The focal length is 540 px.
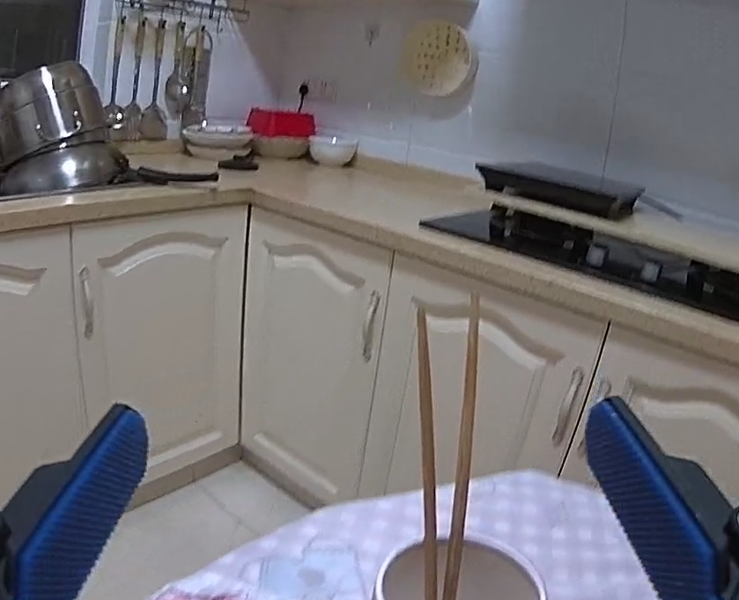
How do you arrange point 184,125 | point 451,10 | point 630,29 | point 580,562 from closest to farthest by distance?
1. point 580,562
2. point 630,29
3. point 451,10
4. point 184,125

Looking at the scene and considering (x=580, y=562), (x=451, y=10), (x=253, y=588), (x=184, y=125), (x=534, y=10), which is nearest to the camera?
(x=253, y=588)

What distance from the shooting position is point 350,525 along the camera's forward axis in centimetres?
39.3

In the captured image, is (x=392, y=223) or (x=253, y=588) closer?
(x=253, y=588)

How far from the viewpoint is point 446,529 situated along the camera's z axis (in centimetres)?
39.9

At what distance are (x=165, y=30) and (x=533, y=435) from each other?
1455 millimetres

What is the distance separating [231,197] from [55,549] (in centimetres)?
112.4

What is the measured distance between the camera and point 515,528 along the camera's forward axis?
0.401 m

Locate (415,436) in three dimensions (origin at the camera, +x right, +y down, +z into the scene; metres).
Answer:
(0.089, 0.267, 1.033)

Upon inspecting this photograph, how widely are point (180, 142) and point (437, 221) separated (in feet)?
3.141

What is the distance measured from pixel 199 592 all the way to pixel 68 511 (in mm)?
287

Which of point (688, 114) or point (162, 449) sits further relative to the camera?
point (162, 449)

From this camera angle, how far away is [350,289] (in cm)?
105.4

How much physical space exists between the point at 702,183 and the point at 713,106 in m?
0.184

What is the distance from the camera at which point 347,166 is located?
1675 millimetres

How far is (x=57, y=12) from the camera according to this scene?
1199mm

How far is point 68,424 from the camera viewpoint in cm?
97.9

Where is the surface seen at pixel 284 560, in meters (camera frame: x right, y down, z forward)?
(-0.059, 0.185, 0.349)

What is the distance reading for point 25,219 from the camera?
0.787m

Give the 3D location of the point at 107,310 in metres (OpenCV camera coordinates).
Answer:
(-0.514, 0.027, 0.984)

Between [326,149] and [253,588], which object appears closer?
[253,588]

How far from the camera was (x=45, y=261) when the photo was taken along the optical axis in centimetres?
84.7

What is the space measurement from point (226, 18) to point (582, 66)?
1.111m
